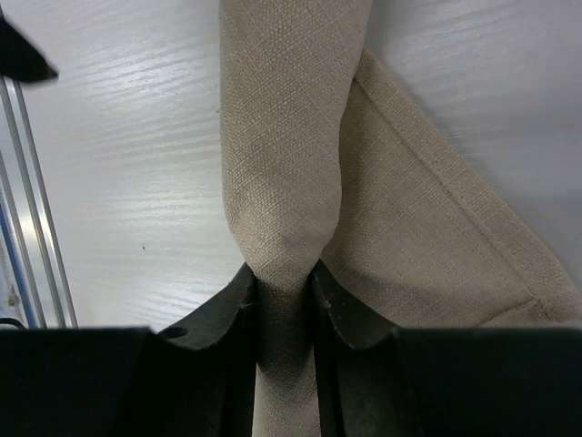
Along where the gripper points, the separation between its tips and the napkin located at 283,137 is 0.011 m.
